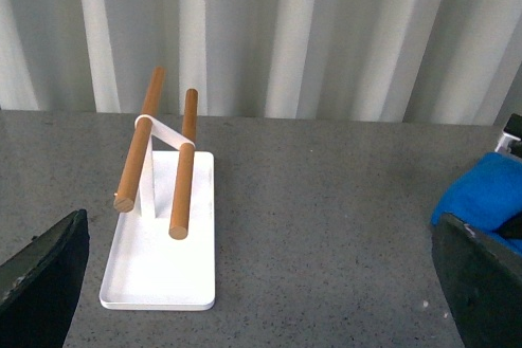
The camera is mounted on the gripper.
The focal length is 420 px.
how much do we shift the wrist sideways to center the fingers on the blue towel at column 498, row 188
Right by 273 millimeters.
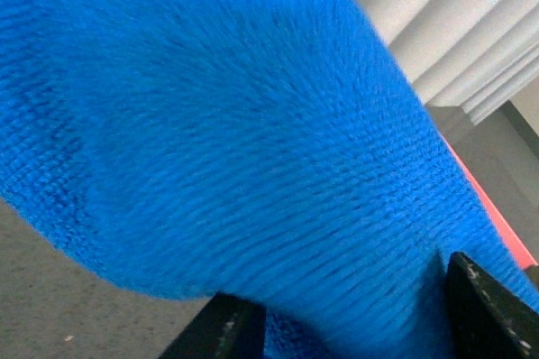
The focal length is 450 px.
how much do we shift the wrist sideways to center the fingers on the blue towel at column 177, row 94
Left by 35 millimeters.
